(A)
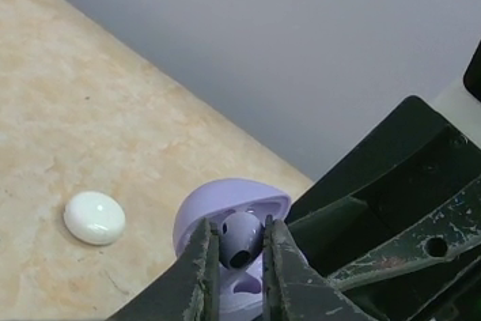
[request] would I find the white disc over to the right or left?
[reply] Left.
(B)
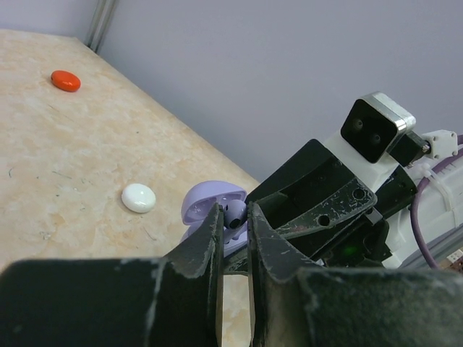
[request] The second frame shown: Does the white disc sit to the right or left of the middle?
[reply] Left.
